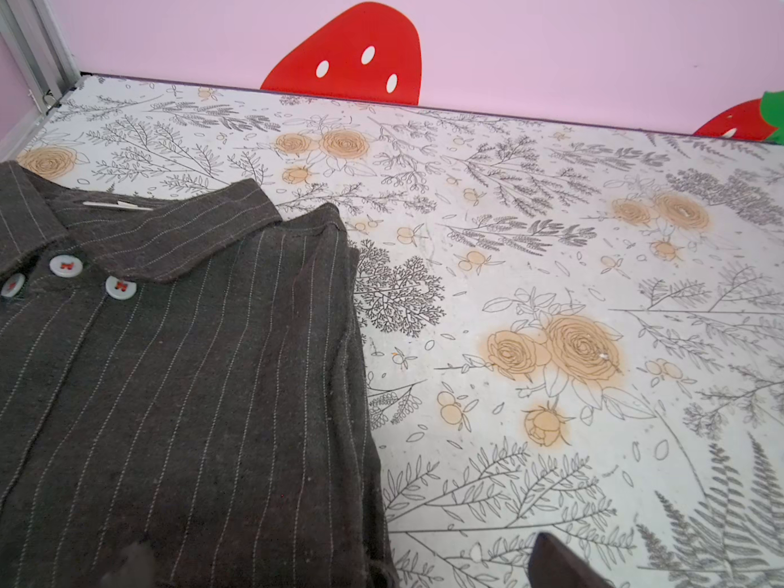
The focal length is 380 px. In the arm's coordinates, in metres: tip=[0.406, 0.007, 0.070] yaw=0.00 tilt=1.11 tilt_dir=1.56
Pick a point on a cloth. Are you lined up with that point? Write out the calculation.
Cloth: pixel (82, 390)
Spot straight below the gripper: (340, 567)
Offset right in the picture ≈ -0.092 m
Offset up in the picture ≈ 0.052 m
Picture right, in the arm's axes = (cos(yaw), sin(yaw)) = (cos(0.00), sin(0.00)) = (1.000, 0.000)
Picture up, in the arm's axes = (-sin(yaw), cos(yaw)) = (0.000, 1.000)
Move = offset right × picture right + offset up × picture up = -0.092 × (1.000, 0.000) + 0.052 × (0.000, 1.000) = (-0.092, 0.052) m
New position = tip + move = (0.406, 0.007) + (-0.092, 0.052) = (0.314, 0.059) m
Distance to move = √((-0.092)² + 0.052²) = 0.106 m
Lined up (within 0.02 m)? 0.106 ≥ 0.02, so no
